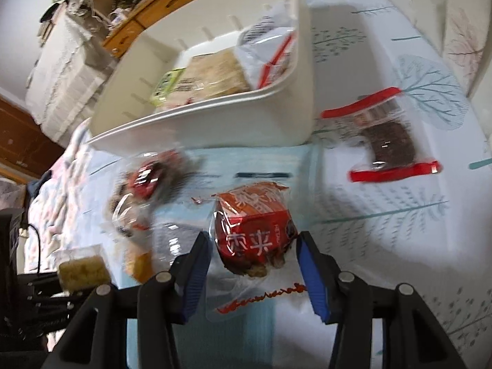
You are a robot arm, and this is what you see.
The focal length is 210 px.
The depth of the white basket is 5 in.
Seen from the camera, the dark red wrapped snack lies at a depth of 6 in.
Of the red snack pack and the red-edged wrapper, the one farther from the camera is the red-edged wrapper.
